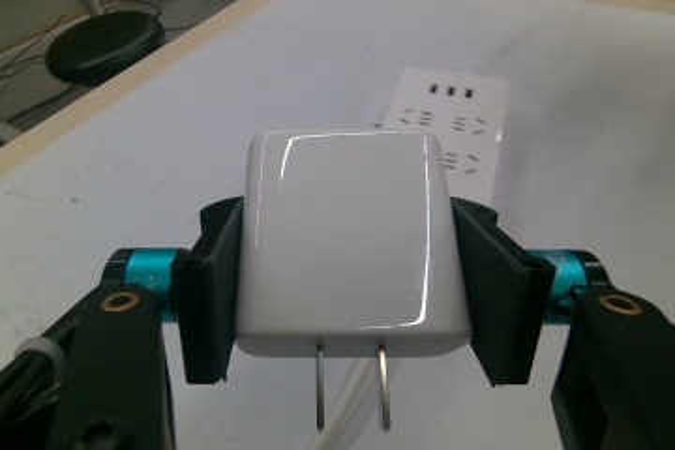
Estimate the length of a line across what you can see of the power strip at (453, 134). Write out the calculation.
True size ≈ 8.6 cm
Endpoints: (381, 122), (499, 142)
Size in the image = √((499 - 381)² + (142 - 122)²) = 120 px
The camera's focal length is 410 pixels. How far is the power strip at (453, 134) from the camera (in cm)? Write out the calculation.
Depth = focal length · true size / size in the image = 410 · 8.6 / 120 = 29.4 cm
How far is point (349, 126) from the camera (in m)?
0.362
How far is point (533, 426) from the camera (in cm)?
20.1
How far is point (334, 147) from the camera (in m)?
0.110
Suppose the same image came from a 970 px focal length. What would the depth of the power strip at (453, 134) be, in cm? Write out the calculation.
Depth = focal length · true size / size in the image = 970 · 8.6 / 120 = 69.5 cm
